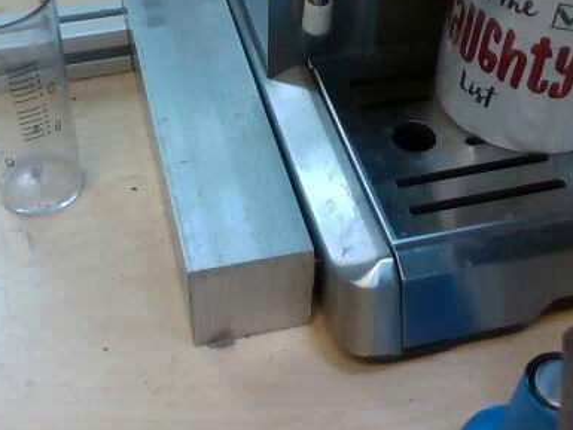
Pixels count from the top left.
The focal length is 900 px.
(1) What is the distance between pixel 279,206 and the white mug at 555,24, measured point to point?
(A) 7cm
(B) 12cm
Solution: B
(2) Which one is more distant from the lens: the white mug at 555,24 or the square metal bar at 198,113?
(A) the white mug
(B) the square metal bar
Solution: B
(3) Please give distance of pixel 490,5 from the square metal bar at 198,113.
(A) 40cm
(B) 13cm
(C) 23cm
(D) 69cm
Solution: B
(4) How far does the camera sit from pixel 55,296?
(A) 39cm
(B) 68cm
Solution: A
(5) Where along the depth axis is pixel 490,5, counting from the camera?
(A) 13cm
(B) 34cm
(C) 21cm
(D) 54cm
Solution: B
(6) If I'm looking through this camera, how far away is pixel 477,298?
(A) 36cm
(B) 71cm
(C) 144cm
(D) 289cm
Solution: A
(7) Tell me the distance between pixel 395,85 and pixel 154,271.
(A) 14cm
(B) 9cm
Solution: A
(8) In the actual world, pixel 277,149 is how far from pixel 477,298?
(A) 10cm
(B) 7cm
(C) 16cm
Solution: A
